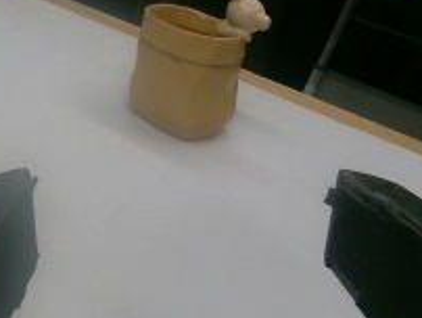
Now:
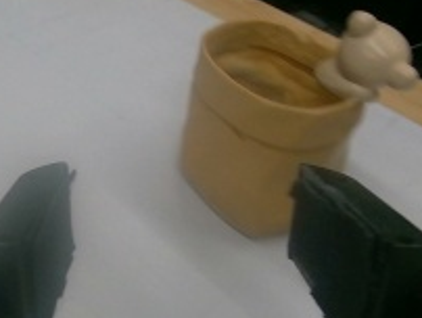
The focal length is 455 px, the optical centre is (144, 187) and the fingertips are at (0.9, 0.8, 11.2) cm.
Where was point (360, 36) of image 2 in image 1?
[237, 1]
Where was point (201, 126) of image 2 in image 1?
[149, 63]
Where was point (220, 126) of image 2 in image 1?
[163, 59]
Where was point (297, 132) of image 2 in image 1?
[211, 52]
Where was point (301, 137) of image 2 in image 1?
[213, 56]
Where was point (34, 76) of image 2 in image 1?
[10, 58]
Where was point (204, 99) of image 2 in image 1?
[151, 43]
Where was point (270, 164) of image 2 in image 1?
[196, 77]
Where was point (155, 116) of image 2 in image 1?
[105, 83]
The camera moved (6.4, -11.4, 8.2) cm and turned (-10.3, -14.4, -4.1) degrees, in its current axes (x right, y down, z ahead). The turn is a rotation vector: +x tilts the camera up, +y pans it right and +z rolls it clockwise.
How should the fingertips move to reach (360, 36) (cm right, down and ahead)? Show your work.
Same point in image 1: (237, 1)
Lens distortion: small
Corrected for the turn = (237, 1) rotated by (10.3, 14.4, 4.1) degrees = (403, -115)
Disparity in y = -115 - 36 = -151 px
Pixels from centre = -115 - 187 = -302 px
Depth = (focal length * move down - pixels from centre * move ahead) / disparity = (455 * (-11.4) - (-302) * 8.2) / (-151) = (-5187 - (-2476.4)) / (-151) = -2710.6 / (-151) = 18.0 cm
Right of the camera = (x - centre x) * depth / focal length = (360 - 144) * 18.0 / 455 = 8.5 cm
Down from the camera = (y - centre y) * depth / focal length = (36 - 187) * 18.0 / 455 = -6.0 cm
From the fingertips = (right, down, depth) - fingertips = (8.5, -6.0, 18.0) - (0.9, 0.8, 11.2) = (7.6, -6.8, 6.8) cm
Would closing now pinch that exact spot? no
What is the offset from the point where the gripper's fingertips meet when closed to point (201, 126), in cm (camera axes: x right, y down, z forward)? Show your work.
Same point in image 1: (149, 63)
Lens distortion: small
Corrected for the turn = (149, 63) rotated by (10.3, 14.4, 4.1) degrees = (284, -33)
Disparity in y = -33 - 126 = -159 px
Pixels from centre = -33 - 187 = -220 px
Depth = (focal length * move down - pixels from centre * move ahead) / disparity = (455 * (-11.4) - (-220) * 8.2) / (-159) = (-5187 - (-1804)) / (-159) = -3383 / (-159) = 21.3 cm
Right of the camera = (x - centre x) * depth / focal length = (201 - 144) * 21.3 / 455 = 2.7 cm
Down from the camera = (y - centre y) * depth / focal length = (126 - 187) * 21.3 / 455 = -2.9 cm
From the fingertips = (right, down, depth) - fingertips = (2.7, -2.9, 21.3) - (0.9, 0.8, 11.2) = (1.8, -3.7, 10.1) cm
Would closing now pinch that exact spot? no
